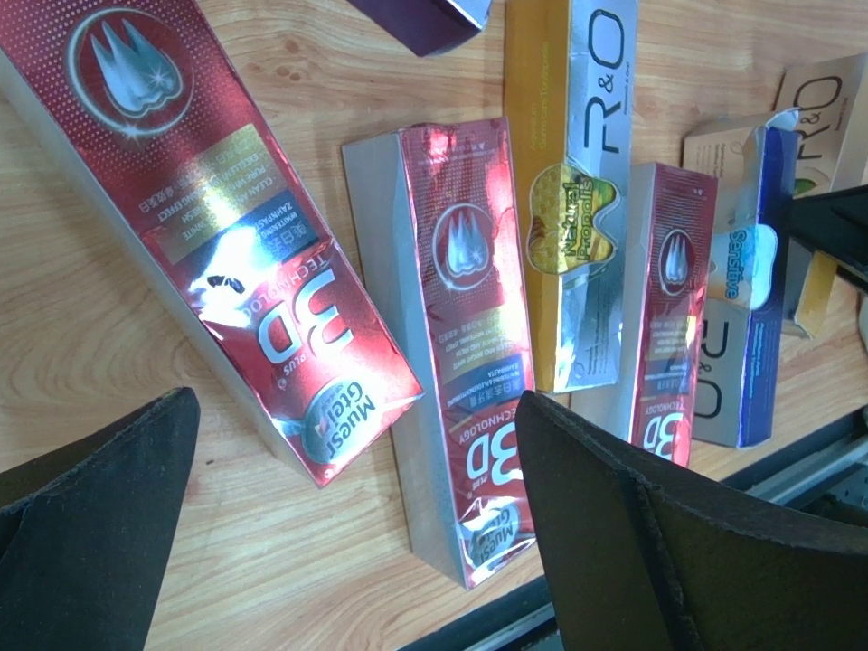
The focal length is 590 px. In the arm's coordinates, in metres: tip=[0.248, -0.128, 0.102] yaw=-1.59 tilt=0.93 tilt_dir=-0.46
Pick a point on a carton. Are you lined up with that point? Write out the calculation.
Carton: at (429, 173)
Going straight down, the gripper lands at: (272, 376)
Offset right in the picture ≈ 0.062 m
Offset up in the picture ≈ 0.074 m
Picture right, in the arm's axes = (cos(yaw), sin(yaw)) = (cos(-1.59), sin(-1.59)) = (-0.019, -1.000)
Picture up, in the arm's axes = (-sin(yaw), cos(yaw)) = (1.000, -0.019)
Move = offset right × picture right + offset up × picture up = 0.062 × (-0.019, -1.000) + 0.074 × (1.000, -0.019) = (0.073, -0.063) m
New position = tip + move = (0.248, -0.128) + (0.073, -0.063) = (0.321, -0.191) m
Distance to move = √(0.073² + (-0.063)²) = 0.096 m
Lined up (within 0.02 m)? 0.096 ≥ 0.02, so no
